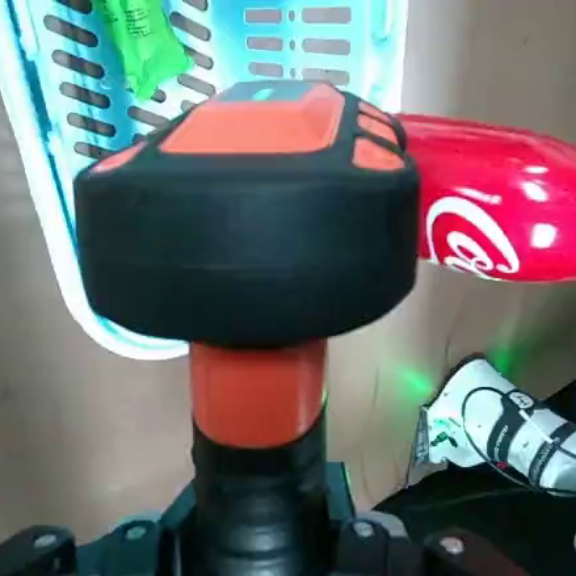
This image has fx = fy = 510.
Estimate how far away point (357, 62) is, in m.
0.339
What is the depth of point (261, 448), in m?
0.102
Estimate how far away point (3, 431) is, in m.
0.477
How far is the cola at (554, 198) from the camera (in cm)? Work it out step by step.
Actual size ~ 3.7 cm
Edges: (542, 282), (563, 143)
Size in the image = sqrt((563 - 542)**2 + (282 - 143)**2) = 141 px
Distance from the camera = focal length * actual size / size in the image = 510 * 3.7 / 141 = 13.4 cm
